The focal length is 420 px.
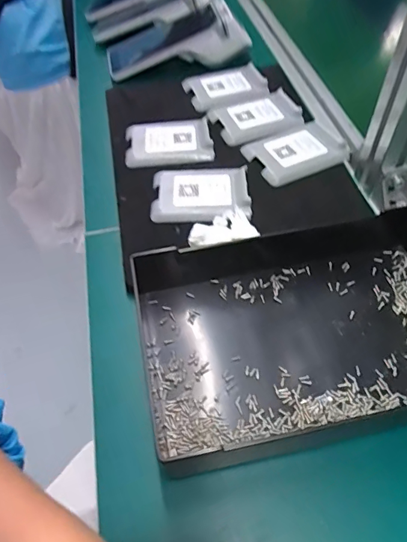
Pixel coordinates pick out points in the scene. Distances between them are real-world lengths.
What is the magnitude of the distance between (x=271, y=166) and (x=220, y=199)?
3.21 inches

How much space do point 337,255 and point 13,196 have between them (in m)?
1.504

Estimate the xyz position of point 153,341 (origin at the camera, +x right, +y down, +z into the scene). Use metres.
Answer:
(-0.041, 0.057, 0.343)

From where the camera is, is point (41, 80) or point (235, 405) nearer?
point (235, 405)

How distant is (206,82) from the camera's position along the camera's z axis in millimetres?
601

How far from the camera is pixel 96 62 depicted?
0.729 metres

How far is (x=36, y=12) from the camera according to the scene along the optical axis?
95.7 cm

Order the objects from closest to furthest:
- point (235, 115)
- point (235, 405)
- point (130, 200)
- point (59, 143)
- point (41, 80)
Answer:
point (235, 405) < point (130, 200) < point (235, 115) < point (41, 80) < point (59, 143)

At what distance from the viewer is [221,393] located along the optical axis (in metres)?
0.319

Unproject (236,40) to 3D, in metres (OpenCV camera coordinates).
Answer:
(0.048, -0.336, 0.614)

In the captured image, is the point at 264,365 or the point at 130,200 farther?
the point at 130,200

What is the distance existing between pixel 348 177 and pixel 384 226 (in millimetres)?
102

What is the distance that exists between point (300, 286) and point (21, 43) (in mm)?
895

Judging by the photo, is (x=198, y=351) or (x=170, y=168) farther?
(x=170, y=168)

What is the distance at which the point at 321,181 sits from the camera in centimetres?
45.4

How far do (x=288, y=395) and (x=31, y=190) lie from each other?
4.927ft

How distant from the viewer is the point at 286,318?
0.357 metres

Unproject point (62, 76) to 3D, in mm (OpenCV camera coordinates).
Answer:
(-370, -511, 1100)

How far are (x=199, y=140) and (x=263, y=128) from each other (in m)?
0.080

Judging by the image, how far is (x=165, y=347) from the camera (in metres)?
0.344

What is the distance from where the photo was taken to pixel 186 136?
512 millimetres

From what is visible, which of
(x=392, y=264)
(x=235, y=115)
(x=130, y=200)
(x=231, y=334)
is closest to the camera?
(x=231, y=334)

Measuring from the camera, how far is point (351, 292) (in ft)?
1.214
